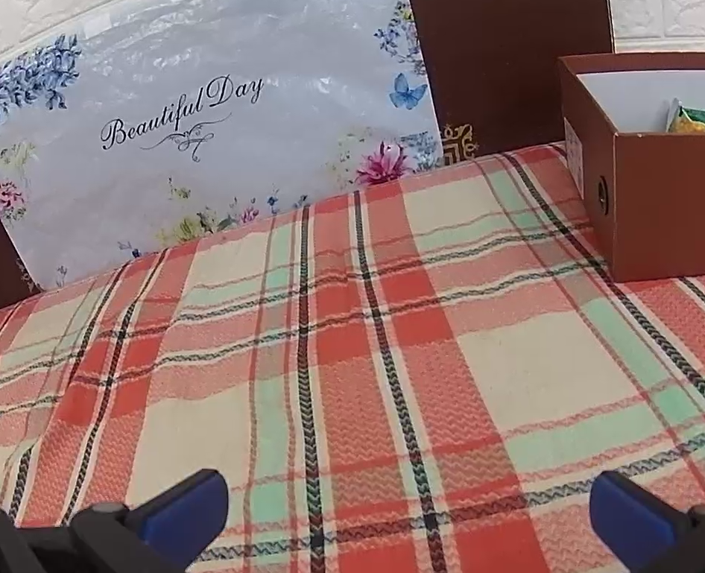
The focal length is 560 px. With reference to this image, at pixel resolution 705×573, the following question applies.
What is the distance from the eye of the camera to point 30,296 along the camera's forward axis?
21.63 inches

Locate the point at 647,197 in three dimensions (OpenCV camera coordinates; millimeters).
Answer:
(163, -53, 276)

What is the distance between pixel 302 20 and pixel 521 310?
1.061ft

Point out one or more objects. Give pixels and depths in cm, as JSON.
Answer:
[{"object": "red plaid tablecloth", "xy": [423, 372], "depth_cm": 28.4}]

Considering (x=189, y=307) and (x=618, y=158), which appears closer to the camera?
(x=618, y=158)

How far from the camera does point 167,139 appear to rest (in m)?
0.49

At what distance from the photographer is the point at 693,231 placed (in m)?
0.28

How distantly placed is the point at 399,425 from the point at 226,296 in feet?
0.63

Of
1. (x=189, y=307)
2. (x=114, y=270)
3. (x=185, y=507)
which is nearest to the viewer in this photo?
(x=185, y=507)

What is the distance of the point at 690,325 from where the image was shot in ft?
0.86

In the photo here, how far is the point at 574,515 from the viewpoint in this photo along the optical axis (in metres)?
0.19

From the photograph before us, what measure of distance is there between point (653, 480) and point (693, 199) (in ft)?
0.55

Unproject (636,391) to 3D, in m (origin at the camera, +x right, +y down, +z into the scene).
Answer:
(0.133, 0.048, 0.234)

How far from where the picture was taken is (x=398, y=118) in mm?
505

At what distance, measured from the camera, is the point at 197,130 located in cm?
48.9

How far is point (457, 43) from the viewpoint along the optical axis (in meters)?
0.48

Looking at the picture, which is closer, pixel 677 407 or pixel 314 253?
pixel 677 407

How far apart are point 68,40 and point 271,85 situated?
8.03 inches
